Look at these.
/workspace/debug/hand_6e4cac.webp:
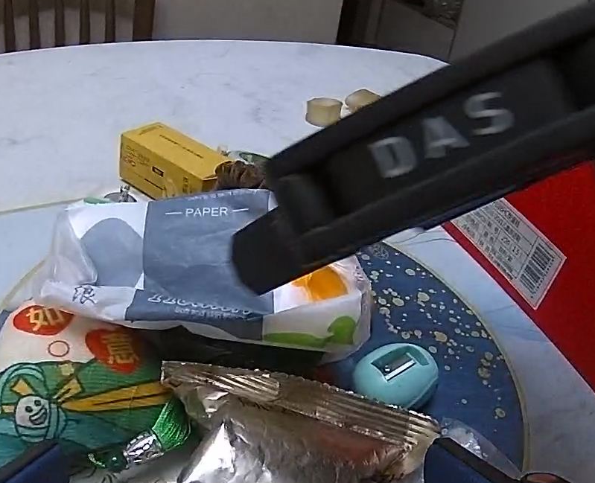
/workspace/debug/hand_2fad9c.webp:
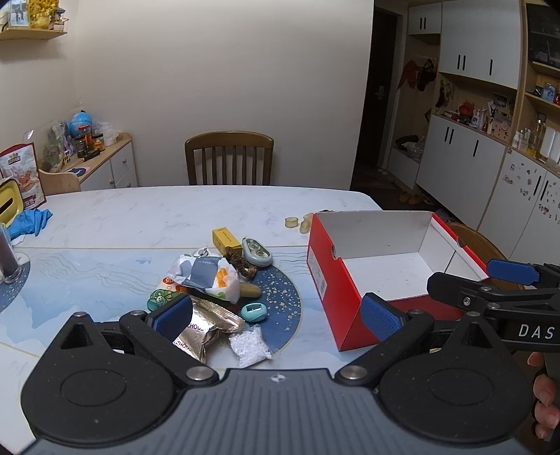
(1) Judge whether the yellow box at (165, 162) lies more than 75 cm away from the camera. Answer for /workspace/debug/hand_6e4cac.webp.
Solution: no
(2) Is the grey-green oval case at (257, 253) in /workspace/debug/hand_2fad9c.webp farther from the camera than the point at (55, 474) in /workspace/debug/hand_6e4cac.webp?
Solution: yes
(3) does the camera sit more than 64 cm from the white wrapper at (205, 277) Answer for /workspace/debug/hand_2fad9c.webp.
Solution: no
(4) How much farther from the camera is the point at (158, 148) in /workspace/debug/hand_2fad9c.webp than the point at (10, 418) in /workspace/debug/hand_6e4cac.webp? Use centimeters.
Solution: 114.0 cm
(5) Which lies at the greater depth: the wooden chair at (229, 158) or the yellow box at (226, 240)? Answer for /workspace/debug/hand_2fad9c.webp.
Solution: the wooden chair
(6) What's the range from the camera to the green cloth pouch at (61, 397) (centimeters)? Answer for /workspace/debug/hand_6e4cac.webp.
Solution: 16.2 cm
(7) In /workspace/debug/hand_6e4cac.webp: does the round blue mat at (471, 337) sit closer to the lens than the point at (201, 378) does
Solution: no
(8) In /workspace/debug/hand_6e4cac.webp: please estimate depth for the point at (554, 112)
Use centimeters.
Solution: 7.6 cm
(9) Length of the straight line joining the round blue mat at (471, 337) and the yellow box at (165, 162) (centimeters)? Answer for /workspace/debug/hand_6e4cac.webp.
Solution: 19.1 cm
